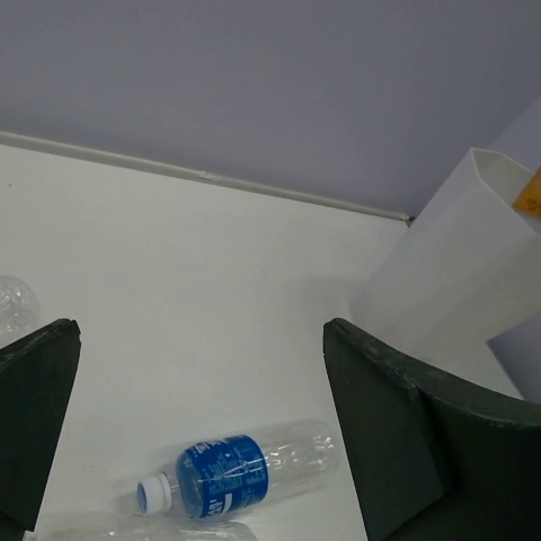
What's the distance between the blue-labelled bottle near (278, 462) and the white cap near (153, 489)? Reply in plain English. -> The distance is about 157 mm.
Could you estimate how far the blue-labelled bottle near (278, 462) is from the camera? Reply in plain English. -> Close to 475 mm.
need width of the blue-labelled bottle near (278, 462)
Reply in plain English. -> Just about 63 mm.
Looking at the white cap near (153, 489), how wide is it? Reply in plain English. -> Something like 29 mm.
